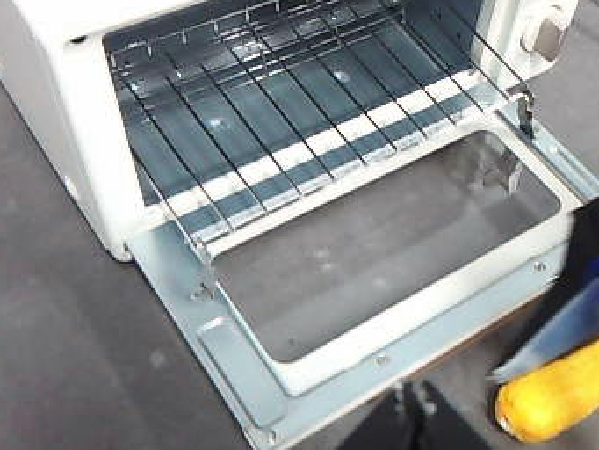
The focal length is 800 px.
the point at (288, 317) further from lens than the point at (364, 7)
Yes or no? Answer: No
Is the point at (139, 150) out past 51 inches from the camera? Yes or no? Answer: No
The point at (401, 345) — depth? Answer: 17.7 inches
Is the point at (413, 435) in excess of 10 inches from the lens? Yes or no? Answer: No
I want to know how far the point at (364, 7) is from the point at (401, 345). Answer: 12.6 inches
